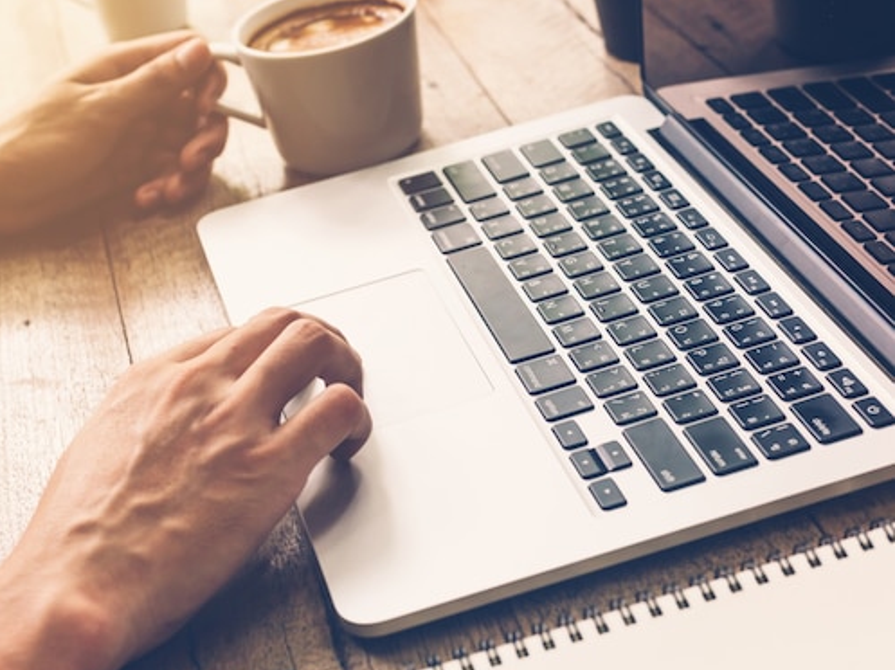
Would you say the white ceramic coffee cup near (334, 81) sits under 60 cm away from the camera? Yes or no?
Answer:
No.
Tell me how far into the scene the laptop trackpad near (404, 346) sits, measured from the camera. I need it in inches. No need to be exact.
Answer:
Looks like 30 in.
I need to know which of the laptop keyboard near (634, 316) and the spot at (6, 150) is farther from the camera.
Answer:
That would be the spot at (6, 150).
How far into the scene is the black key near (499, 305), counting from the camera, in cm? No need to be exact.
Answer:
The depth is 76 cm.
